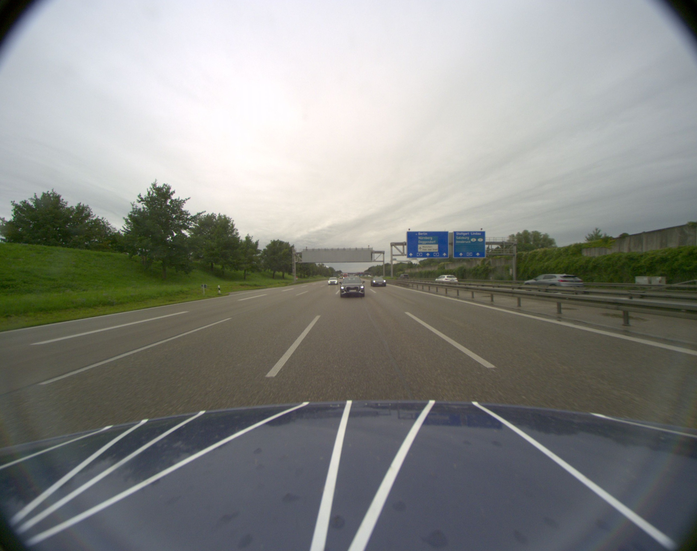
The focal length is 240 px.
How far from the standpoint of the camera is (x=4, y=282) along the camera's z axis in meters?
17.2

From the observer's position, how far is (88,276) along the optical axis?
80.0 feet

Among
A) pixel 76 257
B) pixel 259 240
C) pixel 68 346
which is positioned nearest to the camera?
pixel 68 346

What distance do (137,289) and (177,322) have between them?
21.0 metres

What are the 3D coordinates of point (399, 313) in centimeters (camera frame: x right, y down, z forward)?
(211, 149, 1031)

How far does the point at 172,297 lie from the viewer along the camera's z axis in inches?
862

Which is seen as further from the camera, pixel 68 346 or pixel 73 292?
pixel 73 292

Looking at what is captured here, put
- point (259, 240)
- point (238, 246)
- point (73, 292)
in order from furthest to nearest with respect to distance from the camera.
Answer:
point (259, 240) → point (238, 246) → point (73, 292)

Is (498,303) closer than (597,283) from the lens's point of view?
Yes

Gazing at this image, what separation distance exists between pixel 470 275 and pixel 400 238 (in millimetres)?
33814

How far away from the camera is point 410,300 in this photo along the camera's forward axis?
48.5ft

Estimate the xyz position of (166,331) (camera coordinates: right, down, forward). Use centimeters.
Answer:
(-616, 180, 823)

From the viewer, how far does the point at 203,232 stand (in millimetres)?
48674

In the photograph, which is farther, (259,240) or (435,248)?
(259,240)

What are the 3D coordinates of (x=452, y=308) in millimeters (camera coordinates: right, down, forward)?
(4643, 1366, 11116)

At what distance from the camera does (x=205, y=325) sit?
30.0 ft

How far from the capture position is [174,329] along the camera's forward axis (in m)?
8.56

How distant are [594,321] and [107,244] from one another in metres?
62.1

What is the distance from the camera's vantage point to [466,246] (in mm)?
51987

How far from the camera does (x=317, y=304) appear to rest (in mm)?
14861

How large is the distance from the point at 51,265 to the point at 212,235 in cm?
2929

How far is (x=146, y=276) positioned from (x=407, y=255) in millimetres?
43515

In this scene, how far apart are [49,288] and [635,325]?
32843 mm
